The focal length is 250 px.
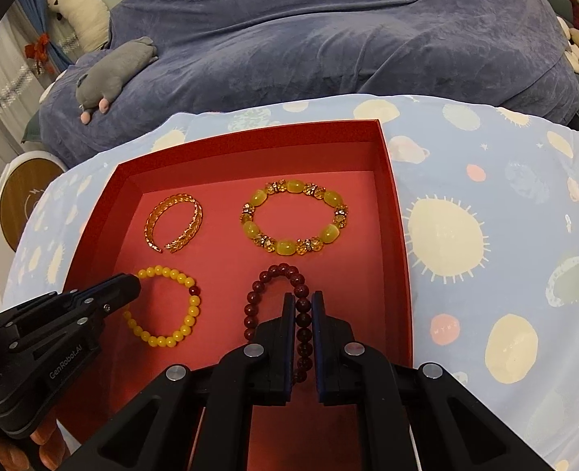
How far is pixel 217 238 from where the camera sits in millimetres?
190

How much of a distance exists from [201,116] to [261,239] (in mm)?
234

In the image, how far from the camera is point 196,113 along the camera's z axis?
0.678m

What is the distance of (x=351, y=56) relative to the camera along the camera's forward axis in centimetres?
52.0

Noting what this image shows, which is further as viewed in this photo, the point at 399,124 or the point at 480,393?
the point at 399,124

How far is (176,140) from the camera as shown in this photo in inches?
11.20

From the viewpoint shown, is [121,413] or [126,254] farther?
[126,254]

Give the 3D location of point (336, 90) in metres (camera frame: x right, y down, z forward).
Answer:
(0.123, -0.397, 0.595)

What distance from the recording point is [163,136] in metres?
0.299

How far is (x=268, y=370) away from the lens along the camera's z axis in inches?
2.87

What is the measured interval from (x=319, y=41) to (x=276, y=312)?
2.234ft

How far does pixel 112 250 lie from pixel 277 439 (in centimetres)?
21.5

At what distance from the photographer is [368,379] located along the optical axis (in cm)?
6.3

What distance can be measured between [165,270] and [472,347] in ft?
0.725

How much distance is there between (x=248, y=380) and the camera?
68 mm

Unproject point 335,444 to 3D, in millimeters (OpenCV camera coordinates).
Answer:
(24, 117, 103)

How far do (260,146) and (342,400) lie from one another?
6.75 inches

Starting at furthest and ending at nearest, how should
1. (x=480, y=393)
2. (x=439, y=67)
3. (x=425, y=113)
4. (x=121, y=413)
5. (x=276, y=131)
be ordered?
(x=439, y=67), (x=425, y=113), (x=276, y=131), (x=480, y=393), (x=121, y=413)

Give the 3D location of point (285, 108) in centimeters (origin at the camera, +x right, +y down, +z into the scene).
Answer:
(-0.6, -14.4, 26.1)

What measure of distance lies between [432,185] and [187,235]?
19.9 cm

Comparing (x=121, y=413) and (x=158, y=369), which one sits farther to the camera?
(x=158, y=369)

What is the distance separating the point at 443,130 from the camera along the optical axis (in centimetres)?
19.9

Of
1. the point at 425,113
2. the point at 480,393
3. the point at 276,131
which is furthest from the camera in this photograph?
the point at 425,113
